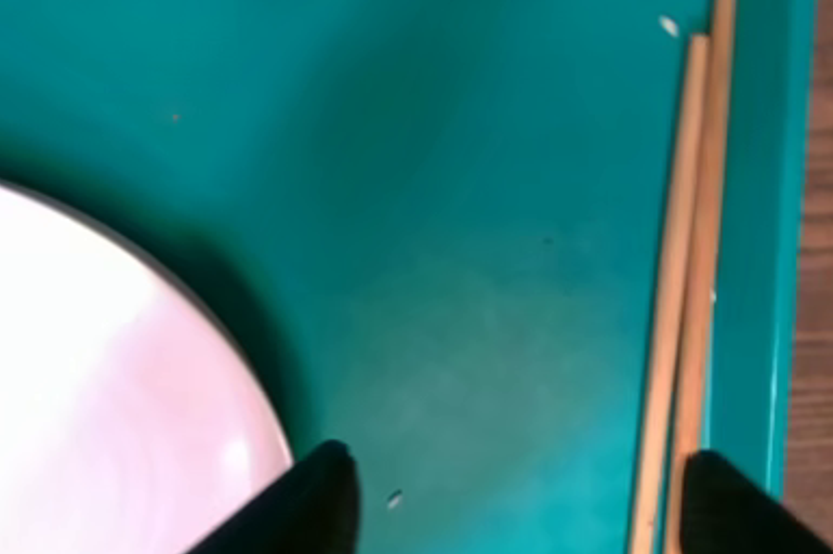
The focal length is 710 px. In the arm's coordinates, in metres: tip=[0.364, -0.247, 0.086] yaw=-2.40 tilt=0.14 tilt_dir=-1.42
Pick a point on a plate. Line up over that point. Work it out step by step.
Plate: pixel (3, 403)
Where the gripper would land: (491, 246)
Error right in the picture: about -0.126 m
Error up in the picture: about -0.038 m
Picture right, in the arm's axes = (cos(yaw), sin(yaw)) = (cos(-2.40), sin(-2.40)) = (-0.737, -0.675)
Picture up, in the arm's axes = (-sin(yaw), cos(yaw)) = (0.675, -0.737)
Move = error right * picture right + error up * picture up = -0.126 * (-0.737, -0.675) + (-0.038) * (0.675, -0.737) = (0.067, 0.113) m
Goal = tip + move = (0.364, -0.247) + (0.067, 0.113) = (0.431, -0.134) m
Distance to move = sqrt(0.067^2 + 0.113^2) = 0.131 m
Lined up before moving (within 0.02 m)? 0.131 >= 0.02, so no
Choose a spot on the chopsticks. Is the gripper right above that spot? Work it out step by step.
Chopsticks: pixel (686, 271)
Where the gripper would land: (491, 246)
Error right in the picture: about 0.051 m
Error up in the picture: about -0.007 m
Picture right, in the arm's axes = (cos(yaw), sin(yaw)) = (cos(-2.40), sin(-2.40)) = (-0.737, -0.675)
Picture up, in the arm's axes = (-sin(yaw), cos(yaw)) = (0.675, -0.737)
Move = error right * picture right + error up * picture up = 0.051 * (-0.737, -0.675) + (-0.007) * (0.675, -0.737) = (-0.042, -0.029) m
Goal = tip + move = (0.364, -0.247) + (-0.042, -0.029) = (0.322, -0.276) m
Distance to move = sqrt((-0.042)^2 + (-0.029)^2) = 0.051 m
Lined up (within 0.02 m)? 0.051 >= 0.02, so no
